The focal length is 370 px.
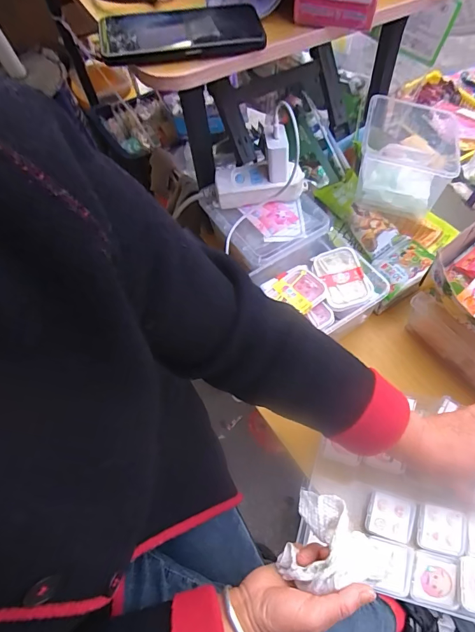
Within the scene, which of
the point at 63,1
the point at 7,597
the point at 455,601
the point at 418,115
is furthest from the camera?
the point at 418,115

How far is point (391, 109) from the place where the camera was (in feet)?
2.494

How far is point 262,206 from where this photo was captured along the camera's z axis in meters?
0.578

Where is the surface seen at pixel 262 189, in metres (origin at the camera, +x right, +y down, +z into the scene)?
(0.041, -0.172, 0.565)

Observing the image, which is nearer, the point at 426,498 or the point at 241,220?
the point at 426,498

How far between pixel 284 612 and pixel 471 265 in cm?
45.1

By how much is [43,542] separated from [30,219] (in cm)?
16.0

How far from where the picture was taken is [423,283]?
1.633ft

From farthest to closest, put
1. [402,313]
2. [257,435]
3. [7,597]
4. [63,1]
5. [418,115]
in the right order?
[418,115] > [63,1] > [257,435] > [402,313] > [7,597]

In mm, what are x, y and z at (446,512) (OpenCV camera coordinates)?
(250, 235, 386)

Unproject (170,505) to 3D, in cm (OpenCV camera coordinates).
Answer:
(-7.0, 20.2, 37.8)

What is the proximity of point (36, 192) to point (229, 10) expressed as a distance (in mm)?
394

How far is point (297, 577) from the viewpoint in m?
0.309

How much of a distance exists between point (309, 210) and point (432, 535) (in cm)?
47.1

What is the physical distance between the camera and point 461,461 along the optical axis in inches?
13.80

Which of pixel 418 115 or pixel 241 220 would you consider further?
pixel 418 115

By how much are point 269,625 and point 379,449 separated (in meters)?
0.190

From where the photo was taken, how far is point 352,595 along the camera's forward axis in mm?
271

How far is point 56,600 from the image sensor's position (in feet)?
0.670

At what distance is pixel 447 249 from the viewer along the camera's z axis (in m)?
0.449

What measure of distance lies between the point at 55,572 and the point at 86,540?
2.1cm

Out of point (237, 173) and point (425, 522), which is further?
point (237, 173)

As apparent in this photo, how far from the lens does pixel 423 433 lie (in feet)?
1.186
